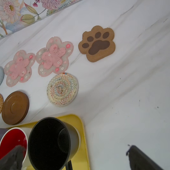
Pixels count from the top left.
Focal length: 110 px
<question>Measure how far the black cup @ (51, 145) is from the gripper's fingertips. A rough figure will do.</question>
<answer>From the fingertips, the distance to the black cup @ (51, 145) comes to 18 cm.</answer>
